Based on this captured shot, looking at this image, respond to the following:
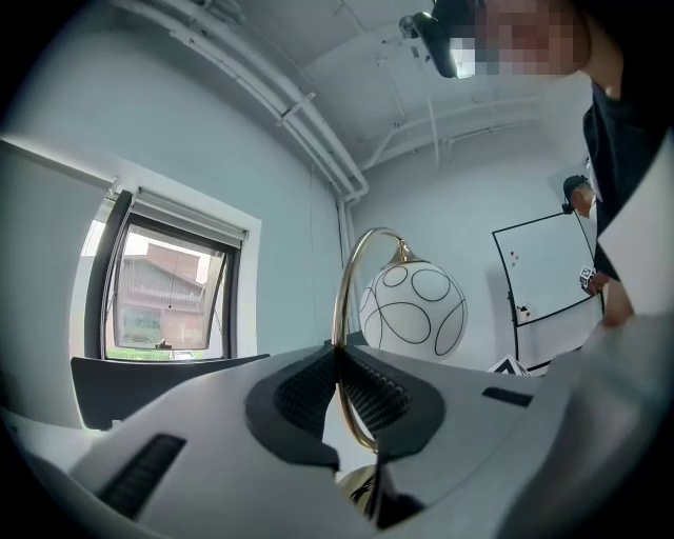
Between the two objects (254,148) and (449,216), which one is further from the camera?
(449,216)

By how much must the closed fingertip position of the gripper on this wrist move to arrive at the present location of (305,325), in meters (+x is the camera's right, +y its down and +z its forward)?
(-0.227, 0.343, 0.957)

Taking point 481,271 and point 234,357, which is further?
point 481,271

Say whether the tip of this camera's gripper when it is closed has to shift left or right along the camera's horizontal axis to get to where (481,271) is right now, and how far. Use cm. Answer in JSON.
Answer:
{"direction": "right", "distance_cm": 157.9}

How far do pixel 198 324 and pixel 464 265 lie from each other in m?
2.505

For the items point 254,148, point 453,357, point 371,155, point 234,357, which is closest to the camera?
point 234,357

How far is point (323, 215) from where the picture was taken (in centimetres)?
168.8

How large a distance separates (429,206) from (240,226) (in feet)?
6.812

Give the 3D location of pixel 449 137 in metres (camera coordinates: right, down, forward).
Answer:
(1.484, -1.757, 1.475)

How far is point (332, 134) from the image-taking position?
4.146ft

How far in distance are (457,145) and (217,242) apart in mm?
3242

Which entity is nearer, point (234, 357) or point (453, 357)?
point (234, 357)

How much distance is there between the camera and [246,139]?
35.42 inches

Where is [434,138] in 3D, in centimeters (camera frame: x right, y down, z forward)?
(115.8, -156.6, 139.4)

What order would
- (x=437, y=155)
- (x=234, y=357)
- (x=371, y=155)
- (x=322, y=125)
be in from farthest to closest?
1. (x=371, y=155)
2. (x=437, y=155)
3. (x=322, y=125)
4. (x=234, y=357)

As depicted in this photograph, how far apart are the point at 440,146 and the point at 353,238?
6.100ft

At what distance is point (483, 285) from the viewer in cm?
135.5

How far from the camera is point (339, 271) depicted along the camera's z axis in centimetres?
170.8

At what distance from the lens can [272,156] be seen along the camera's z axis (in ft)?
3.683

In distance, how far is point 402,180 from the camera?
203.7 cm

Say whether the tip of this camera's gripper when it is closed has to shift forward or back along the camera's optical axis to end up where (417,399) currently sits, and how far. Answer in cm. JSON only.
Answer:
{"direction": "back", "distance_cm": 6.0}

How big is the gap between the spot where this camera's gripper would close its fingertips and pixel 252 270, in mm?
905

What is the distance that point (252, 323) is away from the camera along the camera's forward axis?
760 mm

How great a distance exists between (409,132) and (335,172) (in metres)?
1.362

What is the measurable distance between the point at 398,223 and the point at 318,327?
159.5 centimetres

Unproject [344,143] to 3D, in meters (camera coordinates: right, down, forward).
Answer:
(0.113, -1.865, 1.989)

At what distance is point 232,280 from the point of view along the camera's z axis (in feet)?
3.043
